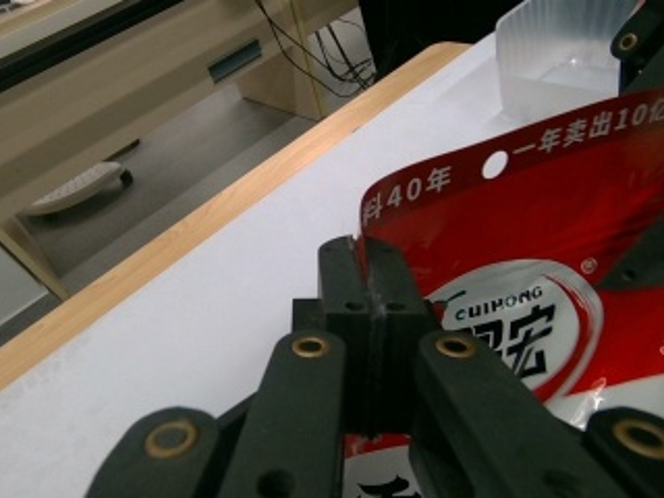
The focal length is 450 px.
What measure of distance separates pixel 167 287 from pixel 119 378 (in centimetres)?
9.4

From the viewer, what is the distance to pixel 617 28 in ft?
1.605

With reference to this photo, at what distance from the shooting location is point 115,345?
14.85 inches

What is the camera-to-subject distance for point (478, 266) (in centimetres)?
12.9

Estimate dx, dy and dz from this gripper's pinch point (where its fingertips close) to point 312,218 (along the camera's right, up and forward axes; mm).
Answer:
(-23, 37, 323)

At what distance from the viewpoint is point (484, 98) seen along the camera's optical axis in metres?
0.514

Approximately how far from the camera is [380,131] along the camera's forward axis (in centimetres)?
51.8

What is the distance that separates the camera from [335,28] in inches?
73.18

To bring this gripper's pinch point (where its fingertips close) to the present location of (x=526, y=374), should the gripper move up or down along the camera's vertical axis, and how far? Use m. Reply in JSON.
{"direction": "down", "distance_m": 0.033}

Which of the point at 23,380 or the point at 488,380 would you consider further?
the point at 23,380

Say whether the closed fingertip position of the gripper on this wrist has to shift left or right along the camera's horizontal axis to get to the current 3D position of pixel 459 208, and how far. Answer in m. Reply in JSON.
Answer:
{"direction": "right", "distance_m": 0.028}

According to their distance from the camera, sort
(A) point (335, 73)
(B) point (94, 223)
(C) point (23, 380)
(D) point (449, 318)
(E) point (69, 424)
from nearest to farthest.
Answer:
(D) point (449, 318) → (E) point (69, 424) → (C) point (23, 380) → (B) point (94, 223) → (A) point (335, 73)

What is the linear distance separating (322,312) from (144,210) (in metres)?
1.726

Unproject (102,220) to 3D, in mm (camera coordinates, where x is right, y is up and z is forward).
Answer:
(-871, 106, 1665)

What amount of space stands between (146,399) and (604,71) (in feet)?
1.817

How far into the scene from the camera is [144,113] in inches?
53.75

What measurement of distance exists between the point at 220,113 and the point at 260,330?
1.925m

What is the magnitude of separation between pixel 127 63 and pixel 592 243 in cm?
142.3

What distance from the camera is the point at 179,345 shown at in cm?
36.1

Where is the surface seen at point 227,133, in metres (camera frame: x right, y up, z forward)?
(-0.454, 0.498, 1.928)

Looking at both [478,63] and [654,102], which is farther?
[478,63]

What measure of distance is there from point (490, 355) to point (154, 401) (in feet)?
1.047

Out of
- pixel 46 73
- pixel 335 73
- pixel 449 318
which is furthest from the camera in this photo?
pixel 335 73

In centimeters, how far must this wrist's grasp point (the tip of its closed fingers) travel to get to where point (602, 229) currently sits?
7.7

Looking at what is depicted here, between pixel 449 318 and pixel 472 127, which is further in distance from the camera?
pixel 472 127

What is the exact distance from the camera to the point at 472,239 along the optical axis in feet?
0.401

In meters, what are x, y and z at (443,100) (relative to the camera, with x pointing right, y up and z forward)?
(0.129, 0.174, 0.533)
